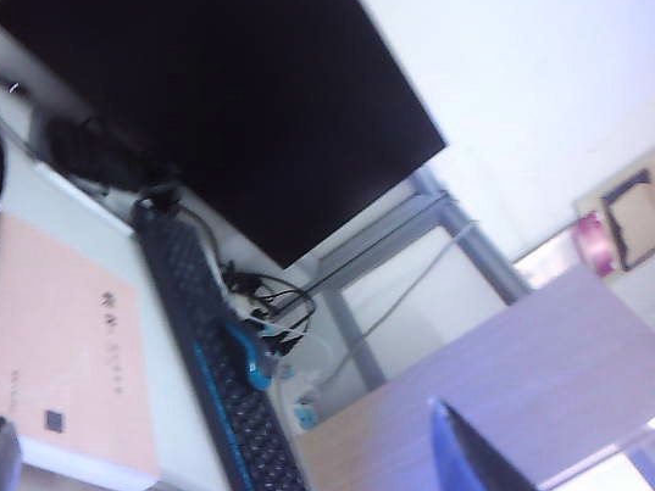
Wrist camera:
**Does the book appear somewhere other than left of the photo's centre?**
No

**If the book switched sides relative to the gripper, would it end up on the camera's right?**
Yes

